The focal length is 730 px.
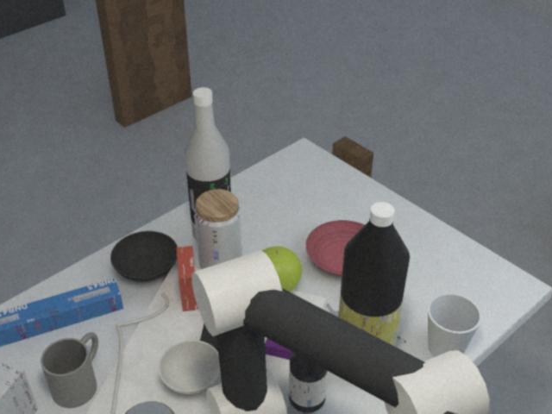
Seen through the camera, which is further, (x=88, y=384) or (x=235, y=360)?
(x=88, y=384)

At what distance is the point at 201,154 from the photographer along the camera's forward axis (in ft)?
3.95

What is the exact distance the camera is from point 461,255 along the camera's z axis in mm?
1312

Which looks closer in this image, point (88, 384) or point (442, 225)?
point (88, 384)

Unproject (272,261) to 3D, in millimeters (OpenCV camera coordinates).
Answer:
(-5, 89, 1189)

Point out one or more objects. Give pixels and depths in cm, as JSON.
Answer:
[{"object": "cup", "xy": [454, 319], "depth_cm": 115.1}, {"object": "mug", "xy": [66, 361], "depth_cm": 109.4}, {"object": "bottle", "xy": [306, 385], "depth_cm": 101.7}]

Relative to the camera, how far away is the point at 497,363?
2.21m

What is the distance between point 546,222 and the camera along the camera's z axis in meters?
2.69

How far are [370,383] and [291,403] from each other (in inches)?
12.94

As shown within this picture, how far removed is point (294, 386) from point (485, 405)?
0.34 meters

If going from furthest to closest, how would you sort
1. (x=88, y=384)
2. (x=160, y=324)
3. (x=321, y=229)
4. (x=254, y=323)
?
(x=321, y=229)
(x=160, y=324)
(x=88, y=384)
(x=254, y=323)

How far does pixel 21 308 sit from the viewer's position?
1.16m

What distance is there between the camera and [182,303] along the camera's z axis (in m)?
1.19

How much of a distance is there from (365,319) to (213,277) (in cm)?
29.2

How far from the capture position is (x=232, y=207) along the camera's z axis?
119.5 centimetres

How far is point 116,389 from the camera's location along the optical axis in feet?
3.55

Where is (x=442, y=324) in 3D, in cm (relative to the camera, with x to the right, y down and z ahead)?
(26.4, 18.6, 115.9)

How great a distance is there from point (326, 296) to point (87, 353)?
0.41 m
